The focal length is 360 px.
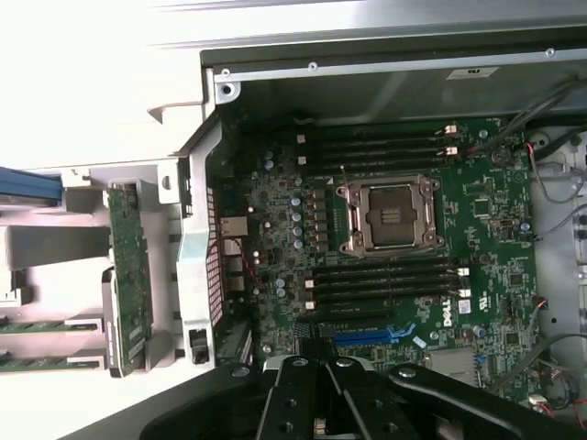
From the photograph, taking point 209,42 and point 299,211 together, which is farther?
point 299,211

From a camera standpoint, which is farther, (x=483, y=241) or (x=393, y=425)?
(x=483, y=241)

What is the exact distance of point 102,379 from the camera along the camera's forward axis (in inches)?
14.52

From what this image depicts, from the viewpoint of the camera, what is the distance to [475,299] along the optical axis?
1.166 feet

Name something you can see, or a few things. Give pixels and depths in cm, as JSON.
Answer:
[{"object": "open processor socket", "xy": [390, 214], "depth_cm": 35.2}]

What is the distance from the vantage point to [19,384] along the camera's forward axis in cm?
36.6

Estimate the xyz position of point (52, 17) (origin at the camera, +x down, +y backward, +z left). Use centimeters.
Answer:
(-11.7, -20.2, 13.5)

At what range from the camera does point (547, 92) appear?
0.955 feet

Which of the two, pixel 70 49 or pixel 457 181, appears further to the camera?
pixel 457 181

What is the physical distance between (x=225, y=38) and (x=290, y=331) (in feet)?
0.86

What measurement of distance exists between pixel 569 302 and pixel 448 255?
136 millimetres

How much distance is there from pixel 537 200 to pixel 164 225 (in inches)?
14.88

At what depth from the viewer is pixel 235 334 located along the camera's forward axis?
0.29 metres

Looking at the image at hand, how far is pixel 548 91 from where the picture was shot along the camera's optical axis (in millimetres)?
289

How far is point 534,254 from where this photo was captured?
1.168 feet

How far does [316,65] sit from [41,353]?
15.06 inches

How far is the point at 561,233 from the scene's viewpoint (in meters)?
0.36

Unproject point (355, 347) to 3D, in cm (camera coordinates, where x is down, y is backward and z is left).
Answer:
(12.1, -35.4, -6.2)
